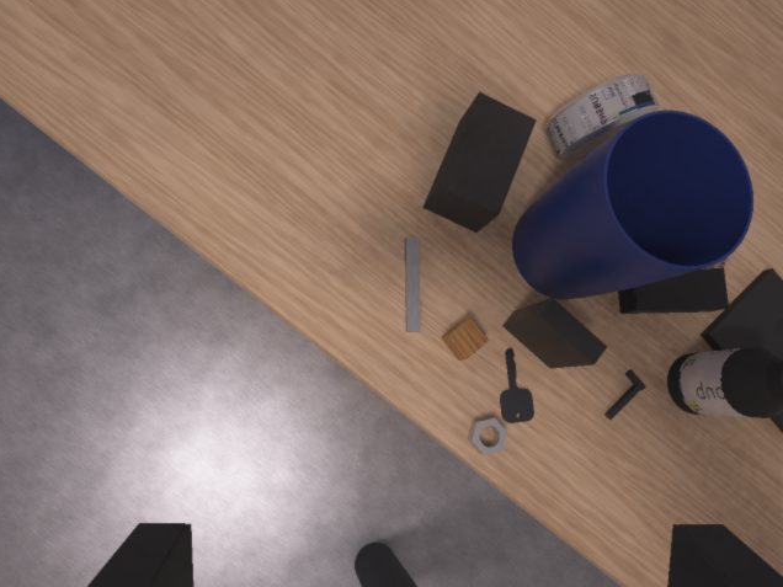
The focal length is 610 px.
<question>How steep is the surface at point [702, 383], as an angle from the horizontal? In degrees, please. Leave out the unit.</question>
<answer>90</answer>
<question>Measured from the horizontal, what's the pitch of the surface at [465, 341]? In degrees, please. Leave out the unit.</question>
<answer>0</answer>
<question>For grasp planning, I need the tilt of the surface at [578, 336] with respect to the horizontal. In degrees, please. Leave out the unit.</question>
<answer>0</answer>
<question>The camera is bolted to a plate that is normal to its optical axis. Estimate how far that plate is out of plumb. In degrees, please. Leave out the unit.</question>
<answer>76</answer>
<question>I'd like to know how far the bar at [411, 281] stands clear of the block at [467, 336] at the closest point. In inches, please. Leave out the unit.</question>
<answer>0.7</answer>
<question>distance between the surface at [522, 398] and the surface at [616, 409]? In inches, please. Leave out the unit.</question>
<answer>3.2</answer>
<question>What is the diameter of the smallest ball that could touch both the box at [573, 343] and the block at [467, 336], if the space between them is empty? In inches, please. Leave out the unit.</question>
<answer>0.9</answer>
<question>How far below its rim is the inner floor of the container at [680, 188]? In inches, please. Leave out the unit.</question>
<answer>6.0</answer>
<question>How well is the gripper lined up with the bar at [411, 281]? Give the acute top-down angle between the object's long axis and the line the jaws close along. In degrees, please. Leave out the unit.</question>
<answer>89</answer>
